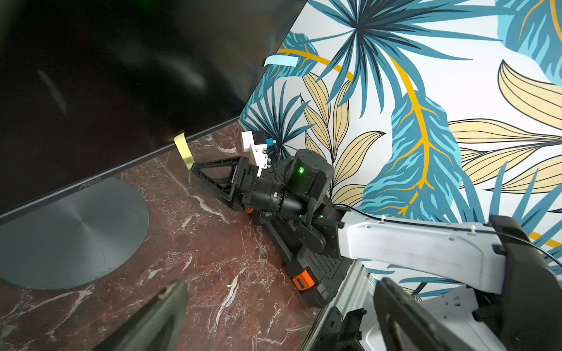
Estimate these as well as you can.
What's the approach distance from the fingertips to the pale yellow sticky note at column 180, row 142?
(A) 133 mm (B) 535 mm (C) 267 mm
C
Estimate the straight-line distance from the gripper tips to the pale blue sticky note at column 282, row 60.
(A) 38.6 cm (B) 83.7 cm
A
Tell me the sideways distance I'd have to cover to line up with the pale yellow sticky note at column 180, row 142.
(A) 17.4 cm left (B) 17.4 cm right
A
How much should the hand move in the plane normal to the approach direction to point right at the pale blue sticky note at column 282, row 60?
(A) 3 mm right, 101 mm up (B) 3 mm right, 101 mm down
A
